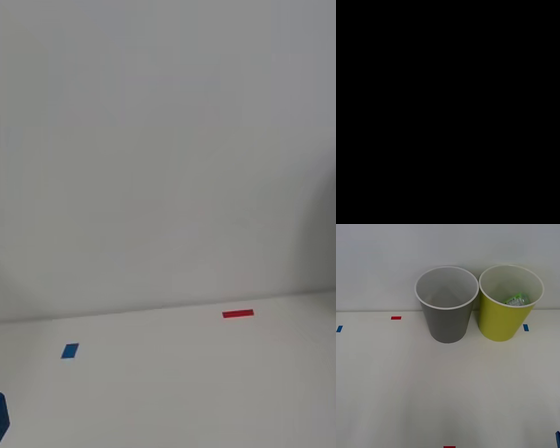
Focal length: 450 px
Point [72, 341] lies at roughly 25.5 inches from the camera.
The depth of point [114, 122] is 24.5 inches.
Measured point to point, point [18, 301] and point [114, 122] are 12.9 inches apart.
